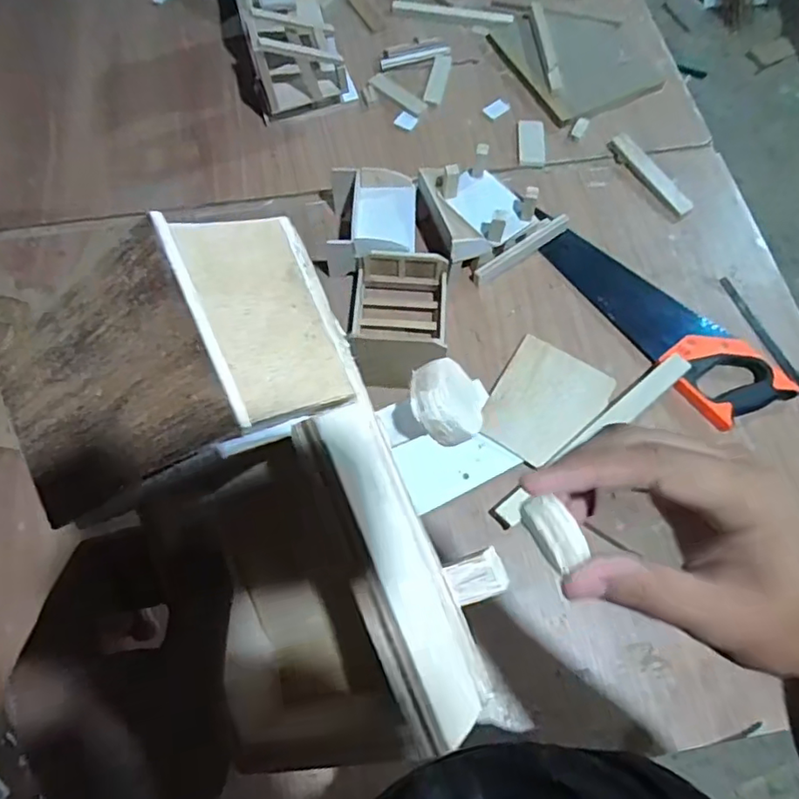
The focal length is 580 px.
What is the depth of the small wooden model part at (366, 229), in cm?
81.8
